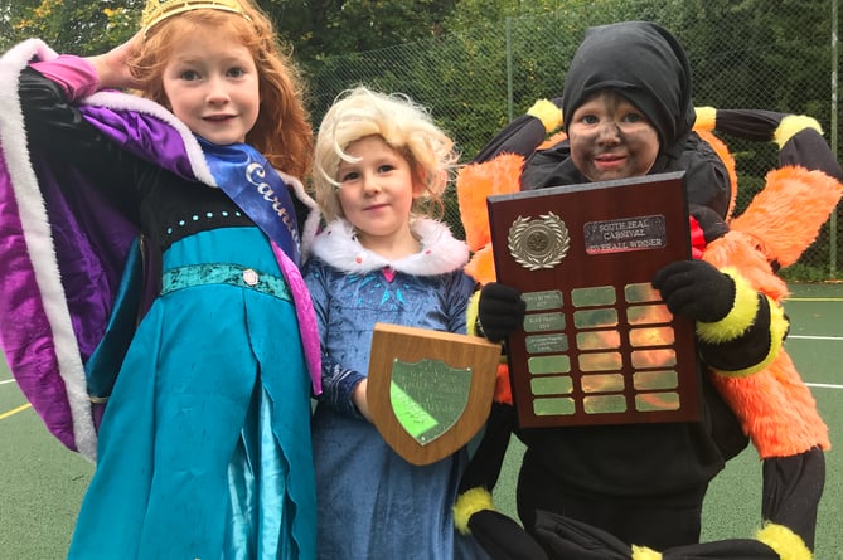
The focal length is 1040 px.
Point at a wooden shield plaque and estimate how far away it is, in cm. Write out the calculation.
Pixel: (596, 301)
Edge pixels: (584, 185), (611, 422)
Span in pixels = sqrt((611 - 584)^2 + (422 - 185)^2) = 239 px
Actual span: about 29.9 cm
Distance = focal length * actual span / span in pixels = 1040 * 29.9 / 239 = 130.1 cm
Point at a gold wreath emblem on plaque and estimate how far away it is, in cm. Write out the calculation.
Pixel: (538, 240)
Edge pixels: (508, 246), (570, 238)
Span in pixels = sqrt((570 - 508)^2 + (246 - 238)^2) = 63 px
Actual span: about 7.8 cm
Distance = focal length * actual span / span in pixels = 1040 * 7.8 / 63 = 128.8 cm
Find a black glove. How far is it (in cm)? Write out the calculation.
Pixel: (696, 290)
Edge pixels: (654, 276), (734, 303)
Span in pixels = sqrt((734 - 654)^2 + (303 - 276)^2) = 84 px
Actual span: about 10.1 cm
Distance = focal length * actual span / span in pixels = 1040 * 10.1 / 84 = 125.0 cm
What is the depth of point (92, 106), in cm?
150.8
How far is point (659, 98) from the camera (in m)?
1.359
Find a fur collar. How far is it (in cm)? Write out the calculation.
Pixel: (413, 264)
Edge pixels: (313, 248), (468, 252)
Span in pixels = sqrt((468 - 313)^2 + (252 - 248)^2) = 155 px
Actual span: about 23.9 cm
Distance = focal length * actual span / span in pixels = 1040 * 23.9 / 155 = 160.4 cm
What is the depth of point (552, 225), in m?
1.296
